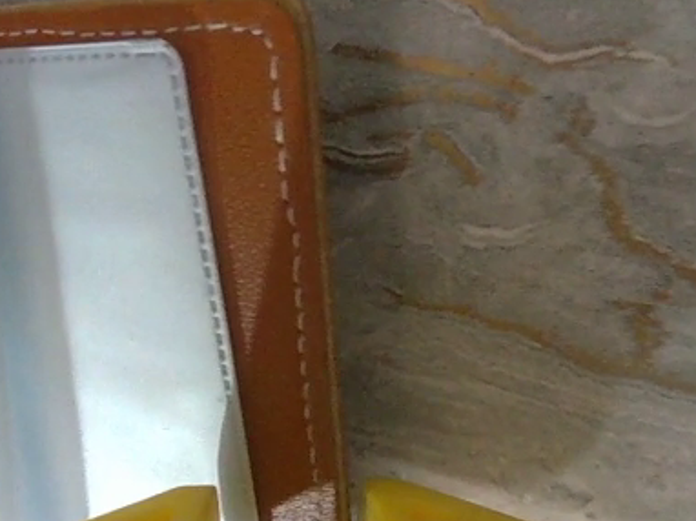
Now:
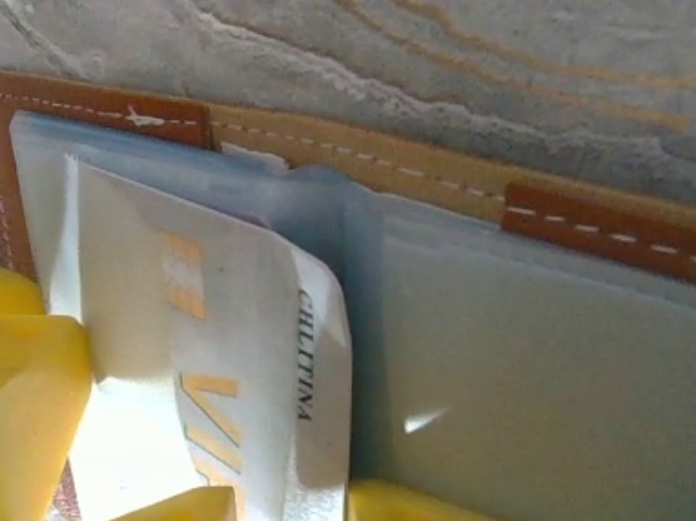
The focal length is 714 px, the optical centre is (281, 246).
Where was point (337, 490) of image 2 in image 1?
moved
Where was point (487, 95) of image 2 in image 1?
out of view
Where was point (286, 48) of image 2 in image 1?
out of view
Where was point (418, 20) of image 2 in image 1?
out of view
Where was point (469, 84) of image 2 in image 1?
out of view
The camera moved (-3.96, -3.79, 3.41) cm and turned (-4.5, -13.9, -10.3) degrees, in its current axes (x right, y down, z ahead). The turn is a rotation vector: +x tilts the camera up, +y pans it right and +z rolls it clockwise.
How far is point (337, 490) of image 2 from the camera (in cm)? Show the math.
Same point in image 1: it moved, so can't triangulate
Estimated depth ≈ 8.8 cm
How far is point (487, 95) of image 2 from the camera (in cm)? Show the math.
Same point in image 1: out of view, so can't triangulate
Estimated depth ≈ 7.2 cm
